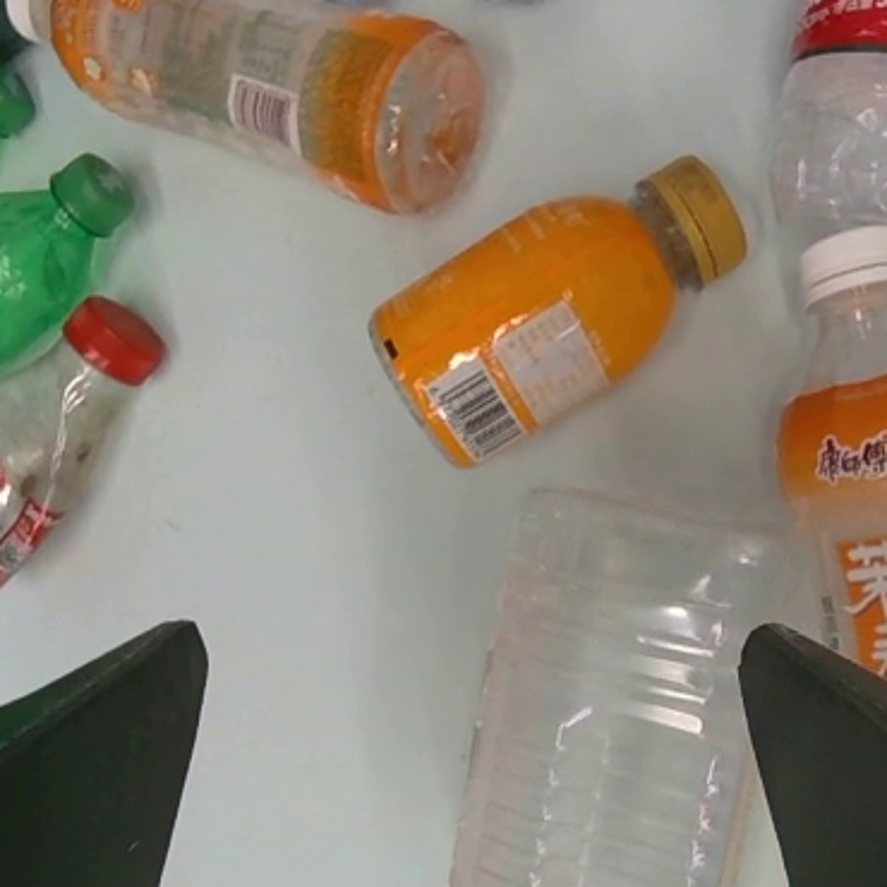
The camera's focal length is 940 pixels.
The stubby orange-filled bottle at pixel 554,305 is approximately 5.9 cm in width.
Measured point to point, the gold cap at pixel 689,188 and the stubby orange-filled bottle at pixel 554,305 are 5.7 cm apart.
The span of the gold cap from edge to edge is 1.9 cm.
In the real world, the longest dimension of the gold cap is about 3.7 cm.
The orange tea bottle at pixel 358,97 is at a depth of 30.5 cm.
In this image, the depth of the stubby orange-filled bottle at pixel 554,305 is roughly 28.1 cm.
End to end, the stubby orange-filled bottle at pixel 554,305 spans about 11.7 cm.
